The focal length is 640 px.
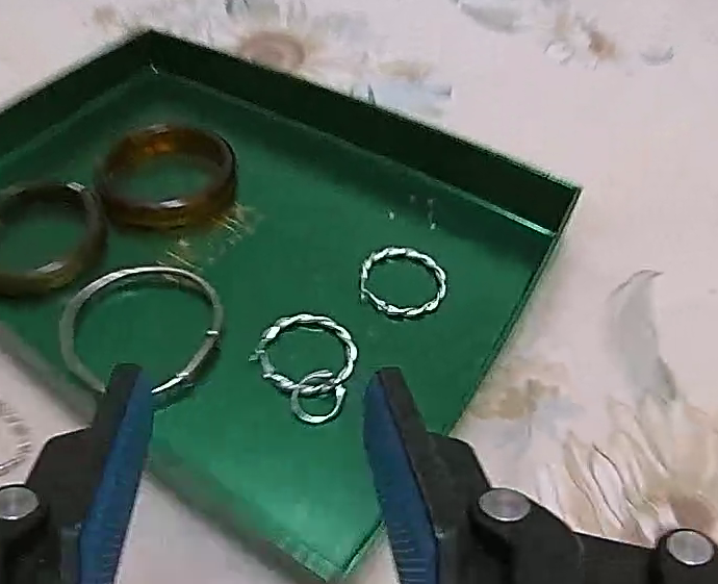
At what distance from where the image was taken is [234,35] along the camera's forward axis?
0.447 metres

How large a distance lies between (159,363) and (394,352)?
3.87 inches

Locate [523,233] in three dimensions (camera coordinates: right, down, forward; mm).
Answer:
(86, -29, 326)

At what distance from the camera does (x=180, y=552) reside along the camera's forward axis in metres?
0.203

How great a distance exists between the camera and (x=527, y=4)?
0.545m

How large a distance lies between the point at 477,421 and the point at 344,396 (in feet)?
0.176

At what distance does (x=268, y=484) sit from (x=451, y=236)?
0.158 meters

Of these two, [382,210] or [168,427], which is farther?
[382,210]

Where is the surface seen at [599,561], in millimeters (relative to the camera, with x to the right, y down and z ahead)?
(33, 37, 77)

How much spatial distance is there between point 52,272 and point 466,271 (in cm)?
19.5

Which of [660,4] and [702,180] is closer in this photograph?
[702,180]

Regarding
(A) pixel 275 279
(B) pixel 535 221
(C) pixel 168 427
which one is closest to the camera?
(C) pixel 168 427

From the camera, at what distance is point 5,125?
1.067 ft

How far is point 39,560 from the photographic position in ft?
0.221

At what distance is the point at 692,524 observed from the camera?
216mm

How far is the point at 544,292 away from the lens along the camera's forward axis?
11.61 inches

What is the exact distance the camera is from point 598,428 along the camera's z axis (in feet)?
0.800

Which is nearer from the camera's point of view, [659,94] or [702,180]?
[702,180]

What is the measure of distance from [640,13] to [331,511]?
1.925 feet

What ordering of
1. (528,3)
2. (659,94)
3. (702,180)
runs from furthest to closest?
1. (528,3)
2. (659,94)
3. (702,180)

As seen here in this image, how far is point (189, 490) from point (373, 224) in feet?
0.553

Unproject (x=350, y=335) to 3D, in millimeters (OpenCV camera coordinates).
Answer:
(-4, 18, 272)

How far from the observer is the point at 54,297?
0.273 m
